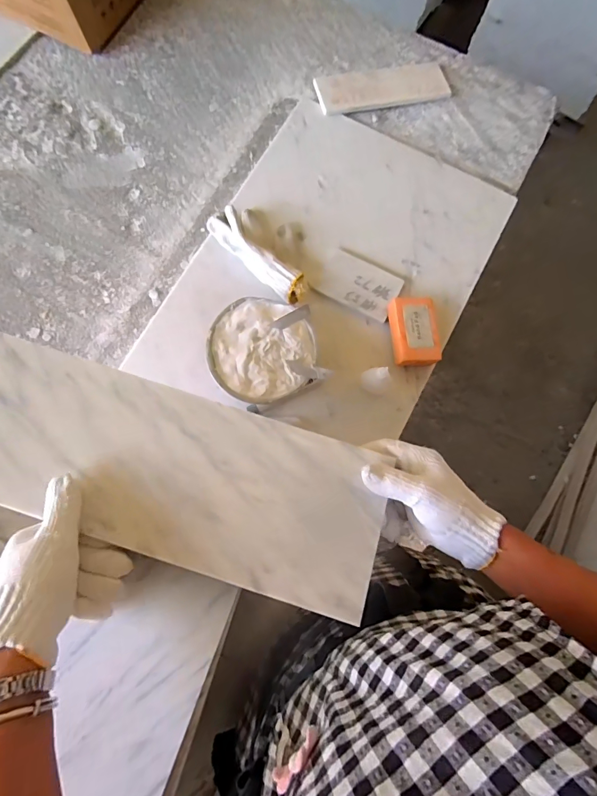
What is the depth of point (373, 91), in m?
0.698
